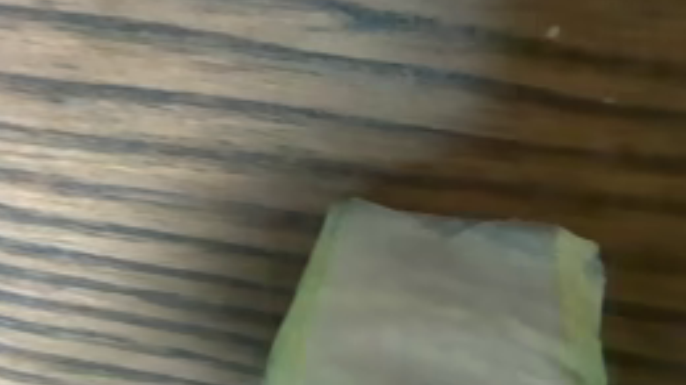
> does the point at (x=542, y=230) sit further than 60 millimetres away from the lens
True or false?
true
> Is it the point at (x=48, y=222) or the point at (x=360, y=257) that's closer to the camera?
the point at (x=360, y=257)
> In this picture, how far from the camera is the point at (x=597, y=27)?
76 millimetres
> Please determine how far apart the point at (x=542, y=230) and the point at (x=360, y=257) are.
18 millimetres
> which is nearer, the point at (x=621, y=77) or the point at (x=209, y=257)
the point at (x=621, y=77)
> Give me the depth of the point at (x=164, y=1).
89 millimetres
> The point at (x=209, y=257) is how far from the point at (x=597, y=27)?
49 millimetres
